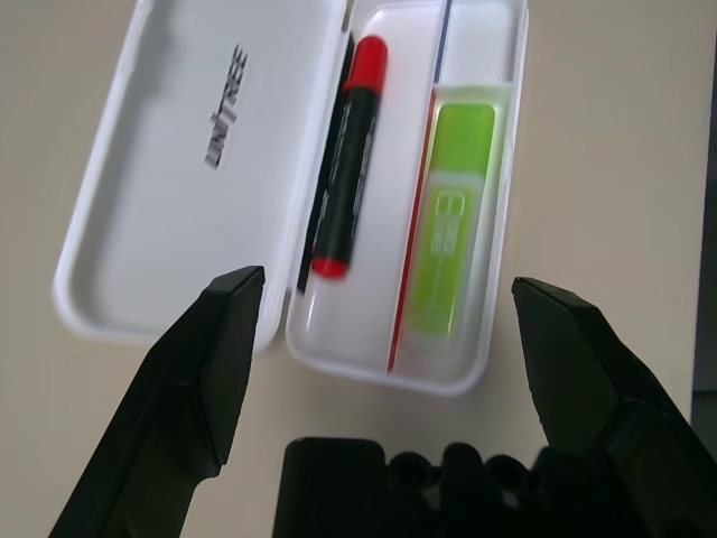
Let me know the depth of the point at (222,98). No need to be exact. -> Looks like 18cm.
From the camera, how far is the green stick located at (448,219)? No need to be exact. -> Around 19cm.
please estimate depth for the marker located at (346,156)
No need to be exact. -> Its depth is about 21cm.
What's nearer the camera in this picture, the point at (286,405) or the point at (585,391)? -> The point at (585,391) is closest.
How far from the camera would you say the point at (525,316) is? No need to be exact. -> The point at (525,316) sits about 11cm away.
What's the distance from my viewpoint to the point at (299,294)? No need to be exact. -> Roughly 20cm from the viewpoint.
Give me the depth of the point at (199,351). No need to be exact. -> That's 8cm.
